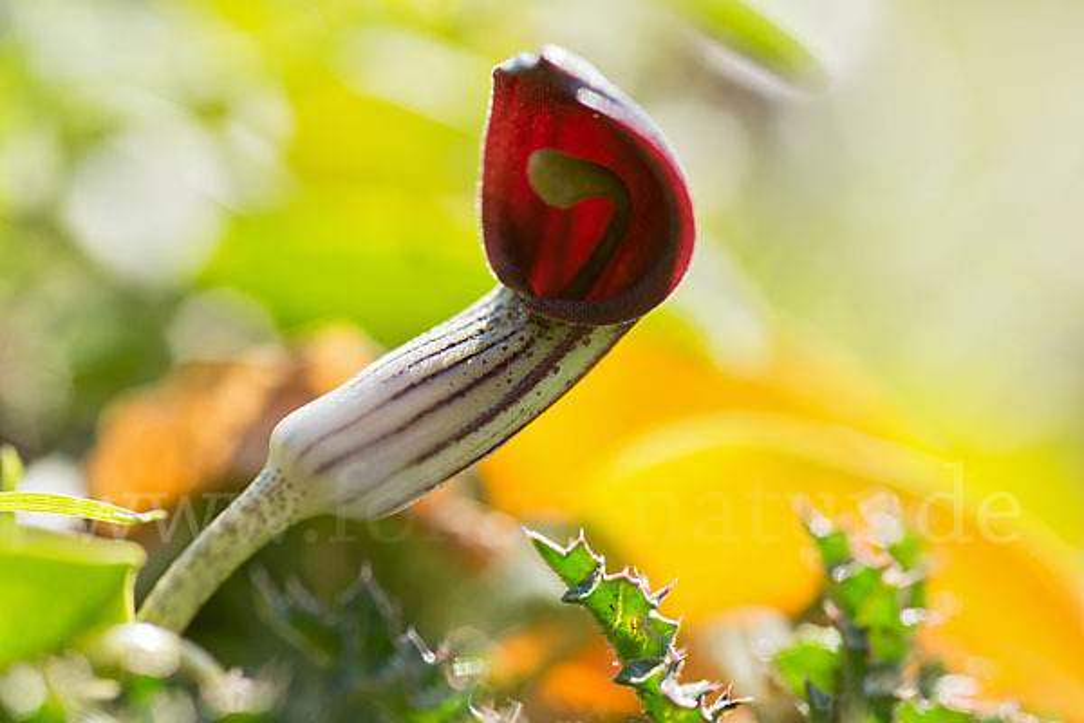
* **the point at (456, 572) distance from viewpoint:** 8.0 in
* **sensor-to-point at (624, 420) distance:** 9.0 in
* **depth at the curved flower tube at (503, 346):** 6.0 in
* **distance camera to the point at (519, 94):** 5.9 in
